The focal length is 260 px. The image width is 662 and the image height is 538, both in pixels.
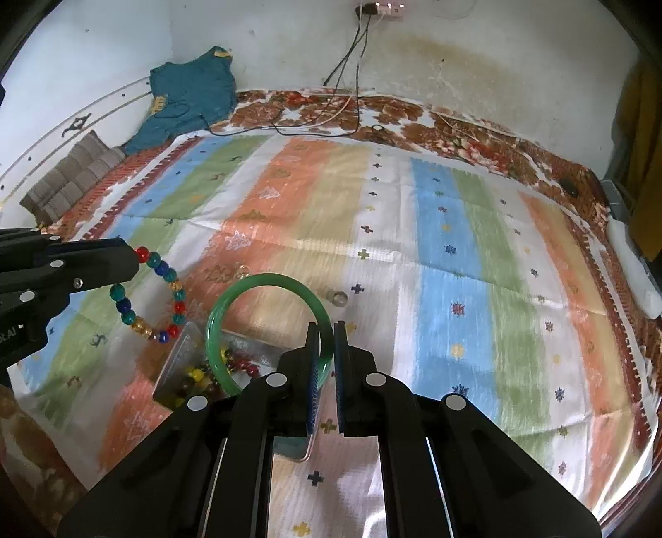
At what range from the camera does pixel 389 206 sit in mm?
439

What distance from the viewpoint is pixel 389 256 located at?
351 mm

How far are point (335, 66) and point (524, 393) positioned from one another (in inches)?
42.44

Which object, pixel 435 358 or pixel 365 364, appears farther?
pixel 435 358

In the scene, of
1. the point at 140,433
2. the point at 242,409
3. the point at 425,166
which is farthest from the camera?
the point at 425,166

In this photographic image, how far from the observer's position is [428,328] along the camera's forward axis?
11.39 inches

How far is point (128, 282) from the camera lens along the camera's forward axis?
29.8cm

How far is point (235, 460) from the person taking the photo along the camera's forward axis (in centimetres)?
4.4

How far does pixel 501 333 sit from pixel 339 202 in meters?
0.338

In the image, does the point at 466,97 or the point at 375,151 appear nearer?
the point at 375,151

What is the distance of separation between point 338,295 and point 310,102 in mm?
789

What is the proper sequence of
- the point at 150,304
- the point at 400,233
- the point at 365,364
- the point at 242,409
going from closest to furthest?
the point at 242,409, the point at 365,364, the point at 150,304, the point at 400,233

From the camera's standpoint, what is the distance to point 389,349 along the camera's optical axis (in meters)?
0.270

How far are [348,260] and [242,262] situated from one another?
14.9cm

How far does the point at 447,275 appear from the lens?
0.336 metres

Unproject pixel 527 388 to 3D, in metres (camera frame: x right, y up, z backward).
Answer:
(0.258, -0.154, -0.231)

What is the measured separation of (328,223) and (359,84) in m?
0.735

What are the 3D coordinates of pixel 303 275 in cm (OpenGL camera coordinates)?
(-3.6, -0.7, -33.6)

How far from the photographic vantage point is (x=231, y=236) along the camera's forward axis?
37.2cm

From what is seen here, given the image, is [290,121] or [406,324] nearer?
[406,324]

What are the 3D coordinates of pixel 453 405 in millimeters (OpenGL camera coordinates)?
(36, -40, -61)

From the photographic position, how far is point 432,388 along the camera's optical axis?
0.240m

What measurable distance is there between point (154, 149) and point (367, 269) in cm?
77.1
